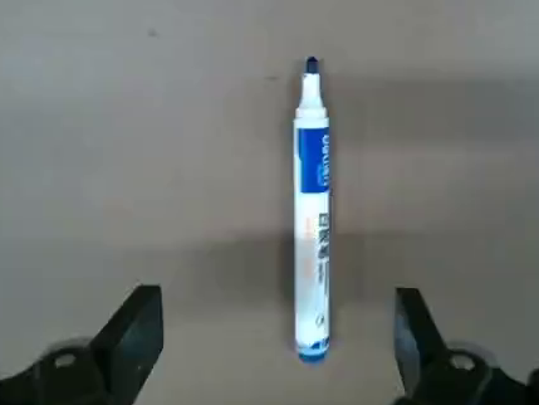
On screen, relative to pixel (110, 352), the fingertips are higher.
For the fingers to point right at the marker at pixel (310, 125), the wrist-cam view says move up.
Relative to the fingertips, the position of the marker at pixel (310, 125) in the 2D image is higher.
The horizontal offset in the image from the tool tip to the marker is 0.9 cm right.
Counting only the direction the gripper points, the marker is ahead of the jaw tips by 5.8 cm.
